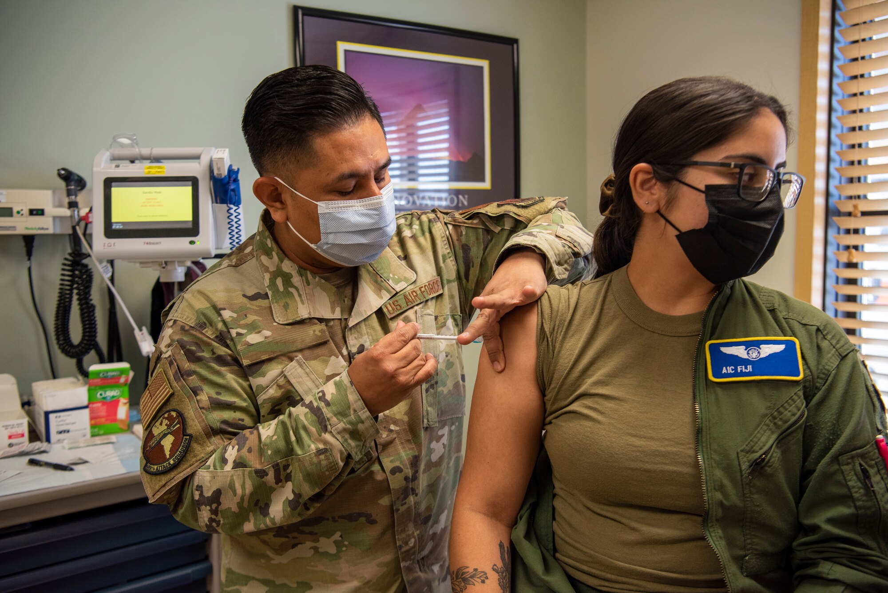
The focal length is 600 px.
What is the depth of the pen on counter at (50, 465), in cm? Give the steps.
Edge pixels: (27, 460), (74, 469)
Physical size ≈ 13.5 cm
Apparent size = √((74 − 27)² + (469 − 460)²) = 48 px
Depth = focal length × physical size ÷ apparent size = 600 × 13.5 ÷ 48 = 168.8 cm
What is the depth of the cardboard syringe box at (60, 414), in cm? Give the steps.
Edge pixels: (60, 378), (59, 442)
Physical size ≈ 20.3 cm
Apparent size = √((60 − 59)² + (442 − 378)²) = 64 px
Depth = focal length × physical size ÷ apparent size = 600 × 20.3 ÷ 64 = 190.3 cm
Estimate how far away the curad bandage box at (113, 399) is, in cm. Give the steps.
Edge pixels: (110, 362), (110, 434)
Physical size ≈ 23.4 cm
Apparent size = 434 − 362 = 72 px
Depth = focal length × physical size ÷ apparent size = 600 × 23.4 ÷ 72 = 195.0 cm
